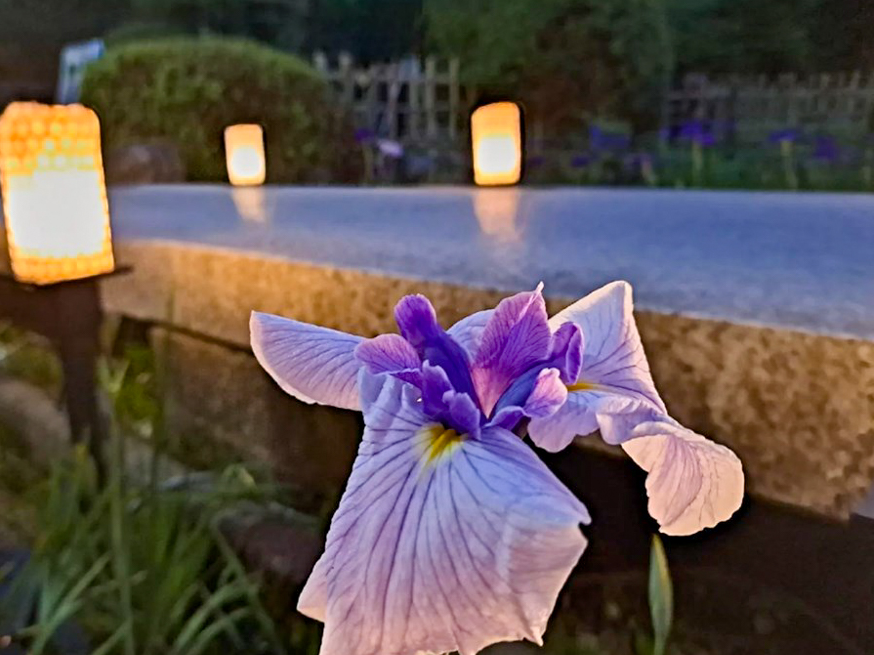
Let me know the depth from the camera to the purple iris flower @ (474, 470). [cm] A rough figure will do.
Looks like 34 centimetres.

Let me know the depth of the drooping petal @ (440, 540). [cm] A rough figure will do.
Looks like 33 centimetres.

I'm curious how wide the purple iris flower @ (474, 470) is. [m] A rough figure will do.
About 0.13 metres.

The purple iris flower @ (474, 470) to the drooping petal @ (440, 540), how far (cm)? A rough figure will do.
approx 2 centimetres

